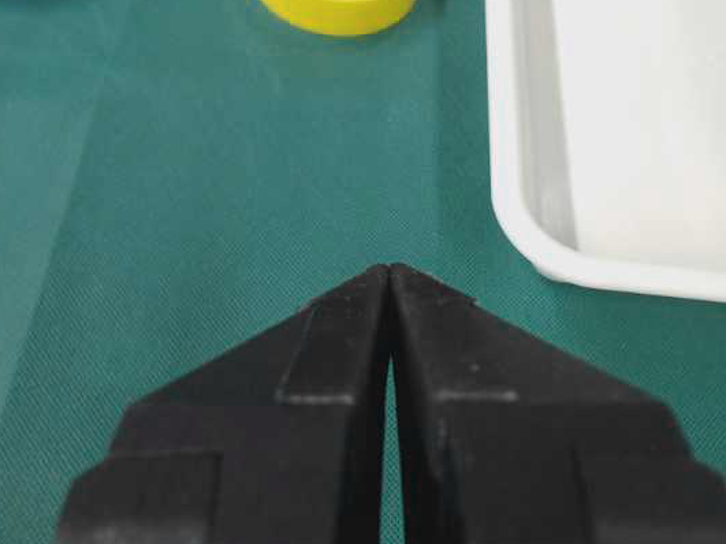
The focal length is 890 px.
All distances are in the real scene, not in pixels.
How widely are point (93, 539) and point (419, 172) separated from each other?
269 millimetres

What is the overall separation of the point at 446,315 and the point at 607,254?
0.216 metres

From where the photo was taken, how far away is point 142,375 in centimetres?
28.1

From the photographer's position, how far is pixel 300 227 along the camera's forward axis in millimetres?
317

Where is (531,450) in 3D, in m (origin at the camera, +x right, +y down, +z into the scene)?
(0.016, 0.017, 0.084)

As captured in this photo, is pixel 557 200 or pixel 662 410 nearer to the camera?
pixel 662 410

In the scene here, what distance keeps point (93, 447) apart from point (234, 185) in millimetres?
107

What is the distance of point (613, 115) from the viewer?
36.2 cm

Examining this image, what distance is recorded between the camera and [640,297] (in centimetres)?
31.7

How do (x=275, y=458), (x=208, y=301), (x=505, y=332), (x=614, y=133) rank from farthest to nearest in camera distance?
1. (x=614, y=133)
2. (x=208, y=301)
3. (x=505, y=332)
4. (x=275, y=458)

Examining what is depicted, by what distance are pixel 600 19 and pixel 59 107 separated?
0.761 ft

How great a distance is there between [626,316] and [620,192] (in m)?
0.055

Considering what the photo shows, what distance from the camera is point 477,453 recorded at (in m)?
0.084

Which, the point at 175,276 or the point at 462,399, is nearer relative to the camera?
the point at 462,399

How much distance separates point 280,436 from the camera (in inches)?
3.50

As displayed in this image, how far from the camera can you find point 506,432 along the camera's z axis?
0.285 feet

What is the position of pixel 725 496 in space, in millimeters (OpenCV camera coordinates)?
(32, 20, 79)

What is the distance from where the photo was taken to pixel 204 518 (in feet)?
0.258

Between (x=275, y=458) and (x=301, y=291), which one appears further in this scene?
(x=301, y=291)

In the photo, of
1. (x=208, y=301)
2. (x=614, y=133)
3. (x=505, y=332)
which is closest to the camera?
(x=505, y=332)

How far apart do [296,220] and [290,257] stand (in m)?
0.016

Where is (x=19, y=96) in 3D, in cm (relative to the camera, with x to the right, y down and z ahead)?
(-12.9, -6.6, 33.4)

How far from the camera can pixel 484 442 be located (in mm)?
86
